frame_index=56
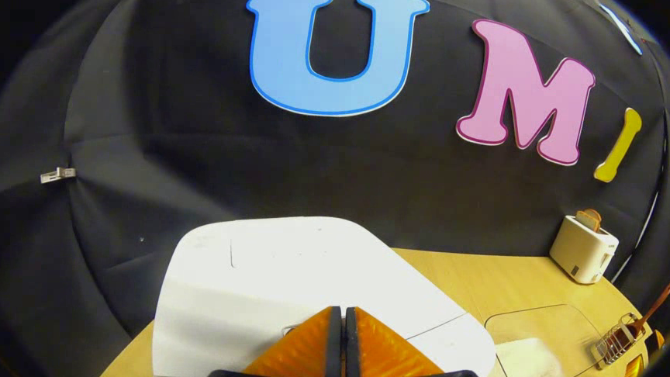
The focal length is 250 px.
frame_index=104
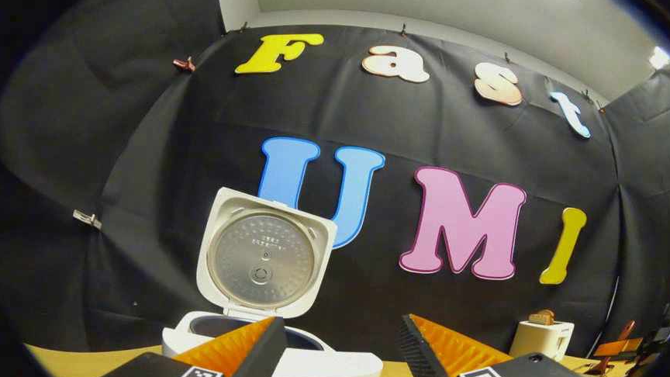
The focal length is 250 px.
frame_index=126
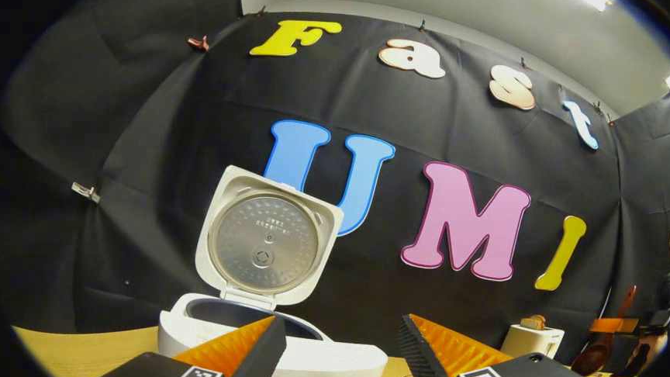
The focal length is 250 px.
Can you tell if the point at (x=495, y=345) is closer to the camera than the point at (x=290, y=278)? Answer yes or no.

no

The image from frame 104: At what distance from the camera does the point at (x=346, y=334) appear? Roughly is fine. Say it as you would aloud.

fifty-four centimetres

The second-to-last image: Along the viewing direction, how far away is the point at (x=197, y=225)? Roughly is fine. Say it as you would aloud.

sixty-two centimetres

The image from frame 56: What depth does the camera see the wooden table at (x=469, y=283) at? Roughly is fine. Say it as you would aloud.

forty-nine centimetres

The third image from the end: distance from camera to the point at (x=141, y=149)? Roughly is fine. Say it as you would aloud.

forty-seven centimetres

